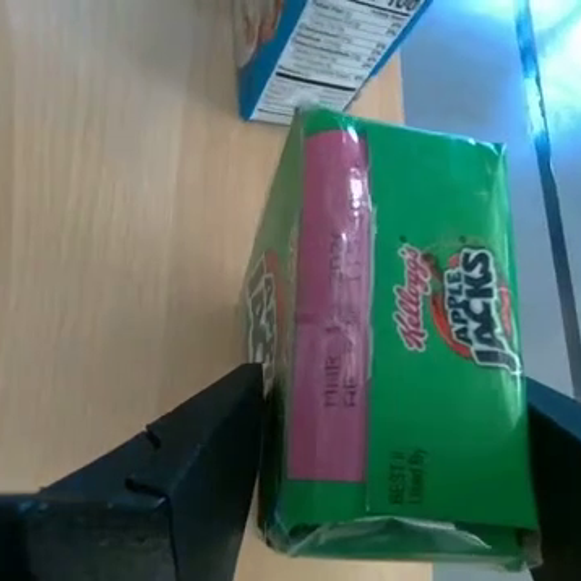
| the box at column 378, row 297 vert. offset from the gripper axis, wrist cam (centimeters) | 2.5 up |
